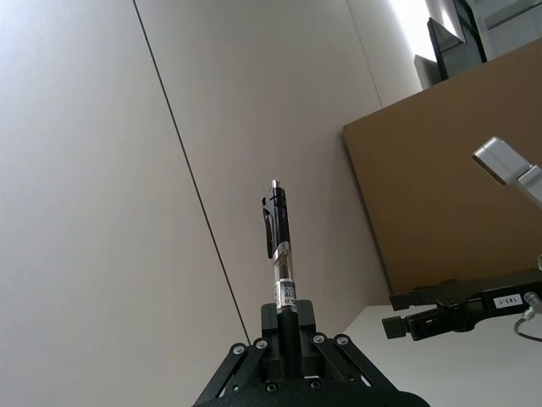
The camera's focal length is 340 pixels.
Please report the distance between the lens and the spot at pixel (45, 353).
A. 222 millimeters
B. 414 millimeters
B.
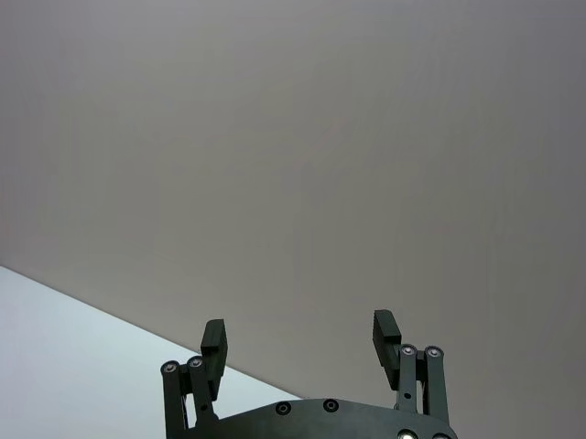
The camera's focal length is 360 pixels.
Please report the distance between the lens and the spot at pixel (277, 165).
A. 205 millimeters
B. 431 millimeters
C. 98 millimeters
B.
